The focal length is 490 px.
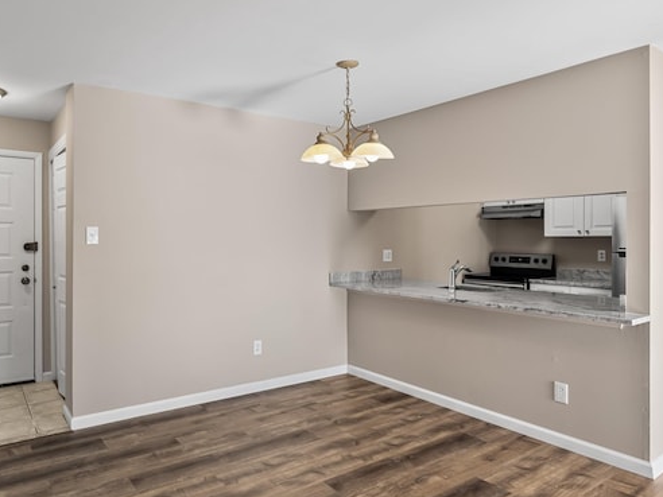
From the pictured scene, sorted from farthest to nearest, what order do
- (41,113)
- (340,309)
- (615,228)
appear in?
(340,309) > (41,113) > (615,228)

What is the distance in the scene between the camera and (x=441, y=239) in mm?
4611

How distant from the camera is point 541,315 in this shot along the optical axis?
3228 mm

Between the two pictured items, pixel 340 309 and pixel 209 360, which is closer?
pixel 209 360

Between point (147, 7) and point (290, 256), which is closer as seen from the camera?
point (147, 7)

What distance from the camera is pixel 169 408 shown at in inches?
149

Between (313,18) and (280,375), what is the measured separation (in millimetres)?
3074

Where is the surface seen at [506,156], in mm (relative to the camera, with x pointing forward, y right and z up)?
(3593, 1224, 648)

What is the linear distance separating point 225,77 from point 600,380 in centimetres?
304

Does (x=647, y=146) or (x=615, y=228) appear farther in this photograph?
(x=615, y=228)

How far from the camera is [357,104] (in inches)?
158

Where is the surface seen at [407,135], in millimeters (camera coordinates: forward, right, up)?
(4336, 651, 981)

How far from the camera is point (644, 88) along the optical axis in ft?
9.57

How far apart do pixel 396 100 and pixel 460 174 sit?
762mm

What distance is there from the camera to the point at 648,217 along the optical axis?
9.53 ft

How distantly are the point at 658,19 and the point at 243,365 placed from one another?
11.8ft

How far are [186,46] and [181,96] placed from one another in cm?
101

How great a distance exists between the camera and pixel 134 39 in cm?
264

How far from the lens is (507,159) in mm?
3585

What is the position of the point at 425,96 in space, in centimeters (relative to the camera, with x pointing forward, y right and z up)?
(382, 70, 116)

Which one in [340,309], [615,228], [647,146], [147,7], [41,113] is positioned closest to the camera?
[147,7]

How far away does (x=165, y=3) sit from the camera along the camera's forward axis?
224 centimetres

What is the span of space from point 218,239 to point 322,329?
1402mm
